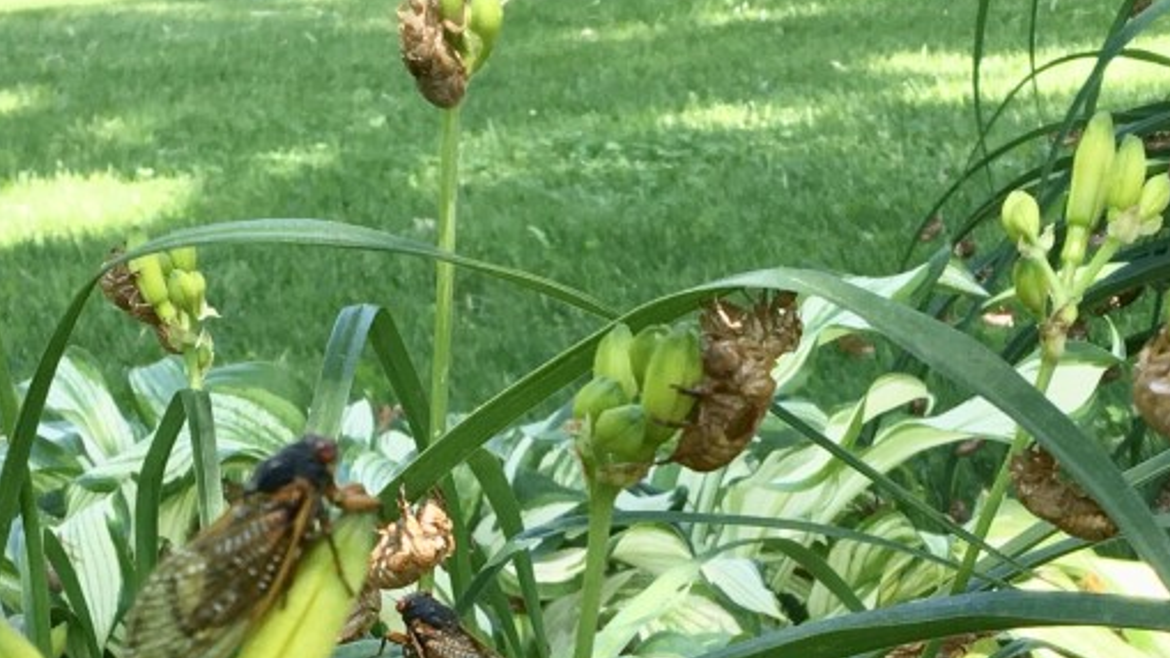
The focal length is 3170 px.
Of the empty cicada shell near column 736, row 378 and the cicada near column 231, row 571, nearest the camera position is the cicada.
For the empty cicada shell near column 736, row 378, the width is 1.1 cm.
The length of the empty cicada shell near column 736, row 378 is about 2.8 cm.
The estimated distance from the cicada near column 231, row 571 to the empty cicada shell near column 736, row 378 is 11.2 cm.
